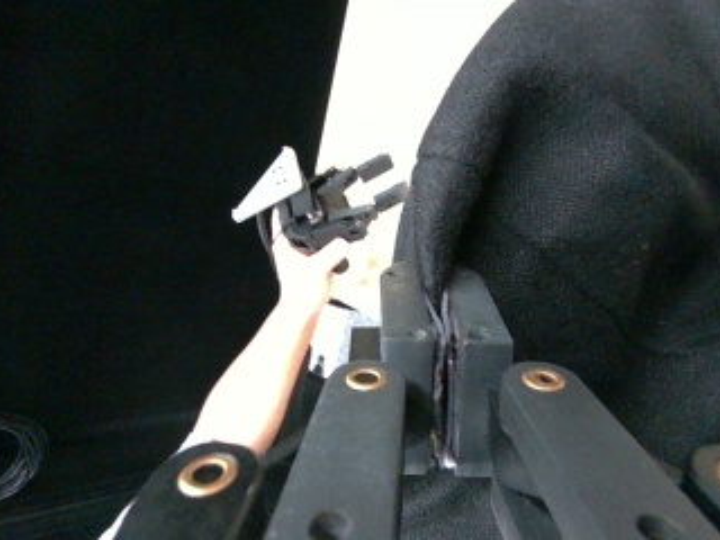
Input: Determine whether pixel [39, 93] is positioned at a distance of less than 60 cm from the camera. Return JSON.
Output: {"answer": false}
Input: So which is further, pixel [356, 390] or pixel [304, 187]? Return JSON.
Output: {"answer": "pixel [304, 187]"}
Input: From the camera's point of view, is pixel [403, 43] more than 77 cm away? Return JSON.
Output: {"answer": false}
